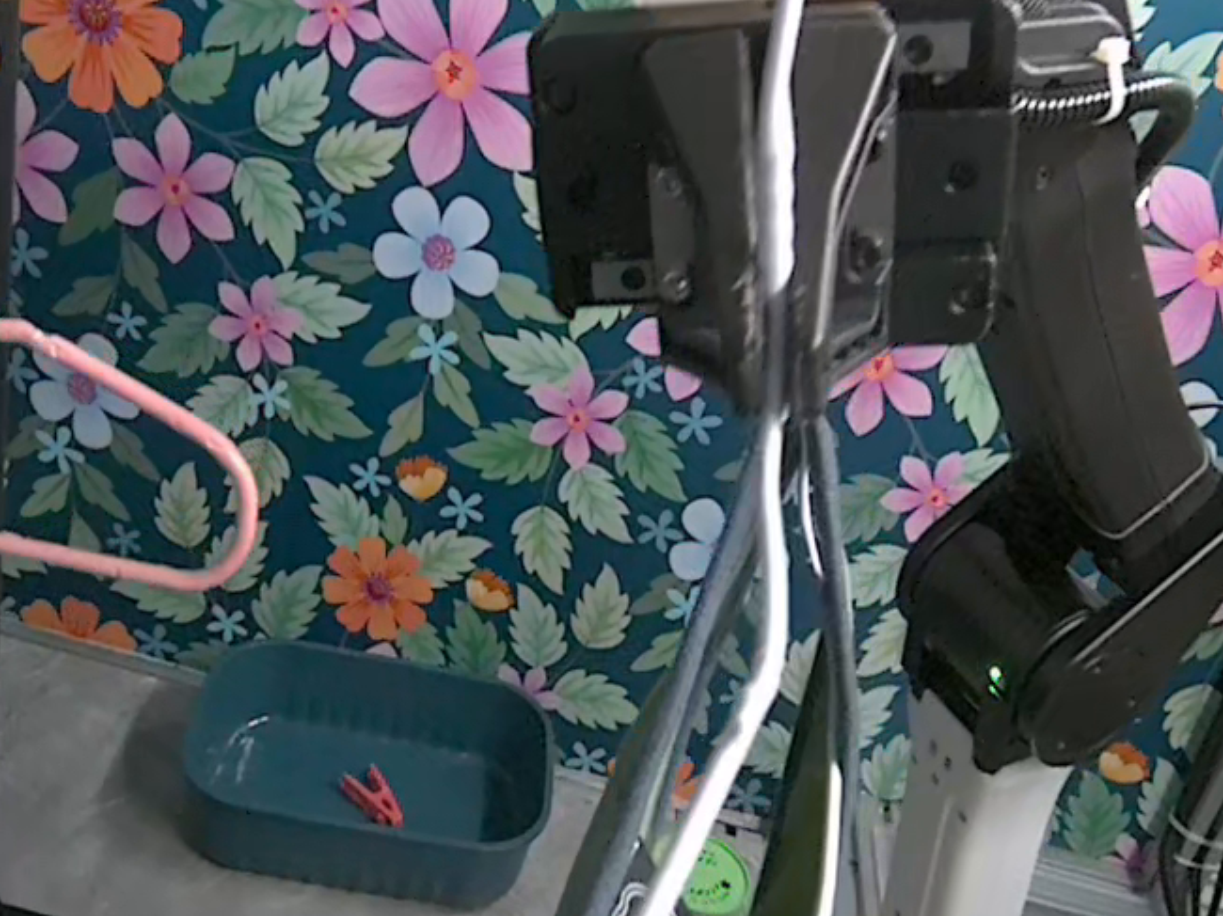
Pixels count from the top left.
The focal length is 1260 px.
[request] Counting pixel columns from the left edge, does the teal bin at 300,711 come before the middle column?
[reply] yes
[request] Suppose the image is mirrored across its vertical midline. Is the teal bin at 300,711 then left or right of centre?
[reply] right
